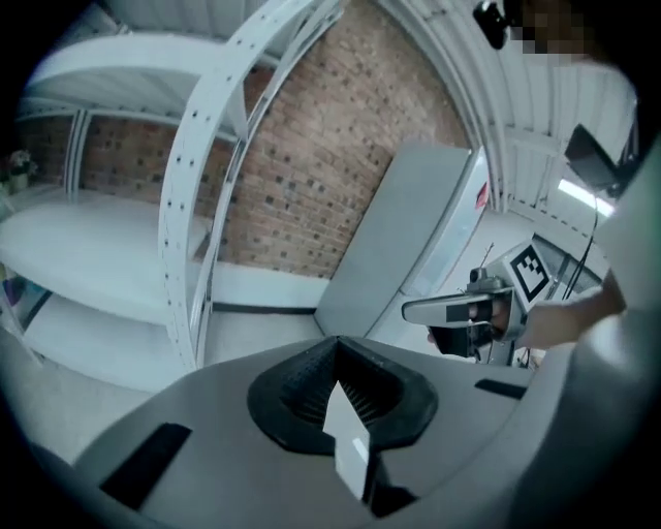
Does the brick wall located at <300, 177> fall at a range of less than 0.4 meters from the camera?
No.
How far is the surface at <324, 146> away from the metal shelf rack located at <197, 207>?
0.772 meters.
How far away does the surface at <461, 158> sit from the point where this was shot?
0.559 meters.
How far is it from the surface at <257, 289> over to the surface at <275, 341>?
0.373 meters.
